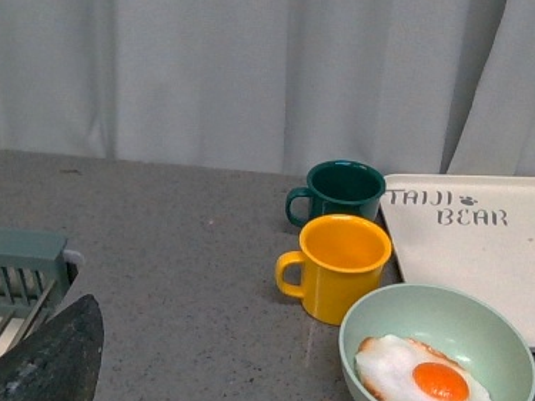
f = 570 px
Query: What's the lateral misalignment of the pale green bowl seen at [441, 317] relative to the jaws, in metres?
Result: Close to 0.114 metres to the right.
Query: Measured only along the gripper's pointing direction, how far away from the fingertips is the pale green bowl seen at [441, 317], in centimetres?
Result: Close to 26.5 centimetres.
